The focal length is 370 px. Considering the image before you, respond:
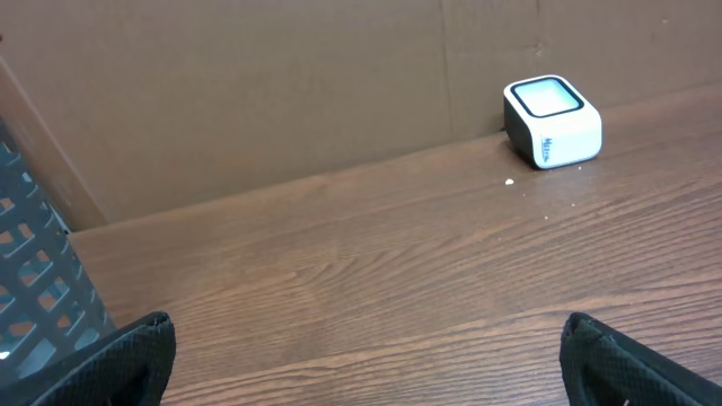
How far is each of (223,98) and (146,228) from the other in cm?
24.7

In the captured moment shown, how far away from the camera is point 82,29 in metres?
0.53

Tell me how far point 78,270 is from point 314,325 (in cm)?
19.0

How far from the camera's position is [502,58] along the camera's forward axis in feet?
1.89

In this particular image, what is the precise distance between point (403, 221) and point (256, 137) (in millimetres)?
317

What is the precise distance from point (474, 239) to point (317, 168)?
0.34 metres

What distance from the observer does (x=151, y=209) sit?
2.239 feet

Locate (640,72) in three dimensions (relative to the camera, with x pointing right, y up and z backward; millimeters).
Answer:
(456, 217, -595)

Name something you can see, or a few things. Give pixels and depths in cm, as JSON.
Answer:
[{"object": "cardboard wall", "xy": [282, 91], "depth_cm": 58.7}]

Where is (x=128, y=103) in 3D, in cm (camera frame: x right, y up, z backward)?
(-38.0, 16.4, -58.8)

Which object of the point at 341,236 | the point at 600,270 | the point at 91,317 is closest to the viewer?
the point at 91,317

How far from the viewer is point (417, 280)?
35.7 cm

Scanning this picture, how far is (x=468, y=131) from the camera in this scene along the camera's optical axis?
2.068 feet

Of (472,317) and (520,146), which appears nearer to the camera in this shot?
(472,317)

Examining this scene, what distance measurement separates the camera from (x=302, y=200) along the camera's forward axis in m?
0.56

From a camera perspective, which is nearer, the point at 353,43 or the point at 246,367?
the point at 246,367

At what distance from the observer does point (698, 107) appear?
543mm

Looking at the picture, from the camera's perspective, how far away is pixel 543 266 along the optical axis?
336 millimetres
